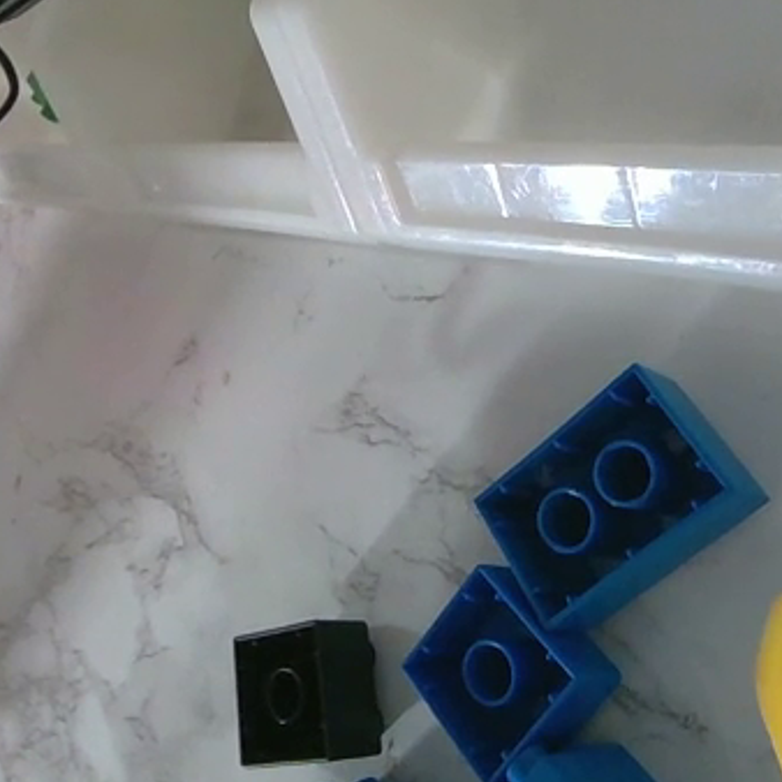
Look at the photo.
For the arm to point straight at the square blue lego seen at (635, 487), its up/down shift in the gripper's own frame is 4.3 cm down.
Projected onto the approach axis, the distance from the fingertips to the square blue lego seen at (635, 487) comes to 8.3 cm.
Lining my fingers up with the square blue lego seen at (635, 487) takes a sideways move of 6.5 cm to the right.
